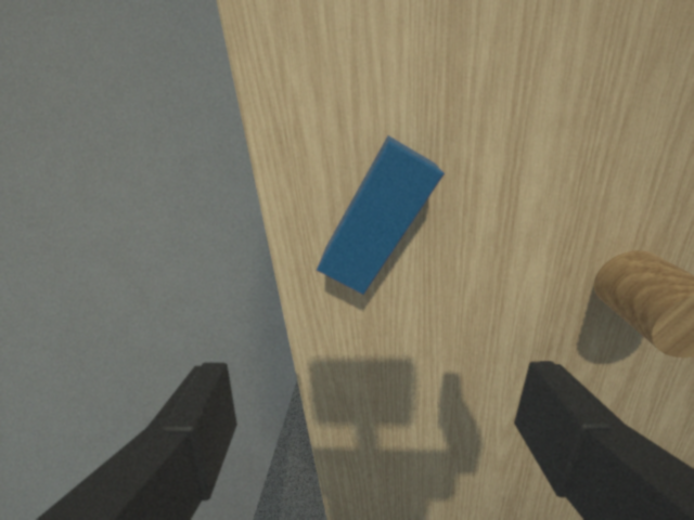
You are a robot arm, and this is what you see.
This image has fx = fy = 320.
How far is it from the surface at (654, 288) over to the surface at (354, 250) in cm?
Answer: 12.8 centimetres
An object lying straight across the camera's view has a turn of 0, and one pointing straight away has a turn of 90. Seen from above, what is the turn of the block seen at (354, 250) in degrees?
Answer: 62 degrees
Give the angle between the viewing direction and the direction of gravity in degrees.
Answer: 26 degrees
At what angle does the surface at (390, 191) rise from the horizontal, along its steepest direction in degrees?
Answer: 0 degrees
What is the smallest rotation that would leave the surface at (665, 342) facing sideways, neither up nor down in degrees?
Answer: 90 degrees
